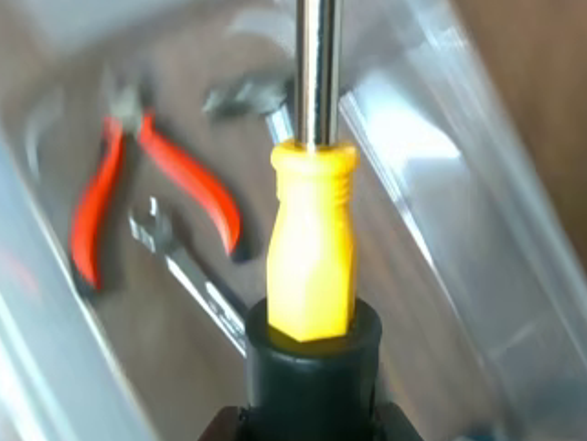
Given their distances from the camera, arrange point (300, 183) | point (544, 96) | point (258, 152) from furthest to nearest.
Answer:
point (544, 96)
point (258, 152)
point (300, 183)

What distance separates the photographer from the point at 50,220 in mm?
280

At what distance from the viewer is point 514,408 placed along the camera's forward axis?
0.301 metres

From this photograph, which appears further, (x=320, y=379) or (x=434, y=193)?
(x=434, y=193)

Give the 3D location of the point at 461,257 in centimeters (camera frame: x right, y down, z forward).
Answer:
(8.7, 1.9, 30.6)

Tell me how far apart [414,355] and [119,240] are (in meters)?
0.156

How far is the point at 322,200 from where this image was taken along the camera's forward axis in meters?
0.074

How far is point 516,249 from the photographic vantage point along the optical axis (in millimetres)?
311

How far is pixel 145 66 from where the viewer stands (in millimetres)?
295

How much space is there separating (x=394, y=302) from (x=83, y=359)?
0.152m

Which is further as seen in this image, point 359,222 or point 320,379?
point 359,222

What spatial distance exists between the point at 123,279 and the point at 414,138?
0.163 meters

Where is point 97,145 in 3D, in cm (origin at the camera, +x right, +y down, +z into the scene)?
(-9.4, -3.6, 28.7)

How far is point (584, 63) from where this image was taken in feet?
1.080

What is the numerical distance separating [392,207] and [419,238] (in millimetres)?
21

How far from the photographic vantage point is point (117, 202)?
0.937 feet

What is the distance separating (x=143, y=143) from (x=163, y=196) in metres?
0.028

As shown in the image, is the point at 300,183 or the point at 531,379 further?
the point at 531,379

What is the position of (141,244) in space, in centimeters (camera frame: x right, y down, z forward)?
(-7.3, 1.1, 28.5)

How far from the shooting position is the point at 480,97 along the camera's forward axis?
1.043ft

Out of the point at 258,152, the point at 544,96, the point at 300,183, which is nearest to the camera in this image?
the point at 300,183

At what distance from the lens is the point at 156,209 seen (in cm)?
28.8

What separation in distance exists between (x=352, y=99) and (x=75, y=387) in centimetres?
19.5
